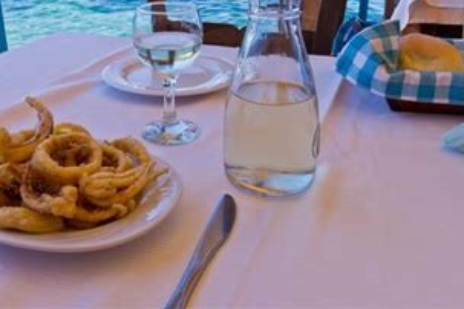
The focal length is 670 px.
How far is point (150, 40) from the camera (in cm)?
74.9
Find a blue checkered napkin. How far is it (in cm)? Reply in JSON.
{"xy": [435, 86], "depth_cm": 74.6}
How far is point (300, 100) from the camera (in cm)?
61.5
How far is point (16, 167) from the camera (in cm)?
55.5
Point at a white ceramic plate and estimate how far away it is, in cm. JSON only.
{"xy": [62, 239], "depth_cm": 51.7}
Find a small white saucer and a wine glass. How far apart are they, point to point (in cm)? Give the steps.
Small white saucer: pixel (186, 81), depth ≈ 87.8 cm
Wine glass: pixel (167, 60), depth ≈ 72.4 cm
Difference across the image ≈ 3.2 cm
Depth difference = 87.8 − 72.4 = 15.4 cm
Distance = √(difference across the image² + depth difference²) = √(3.2² + 15.4²) = 15.7 cm
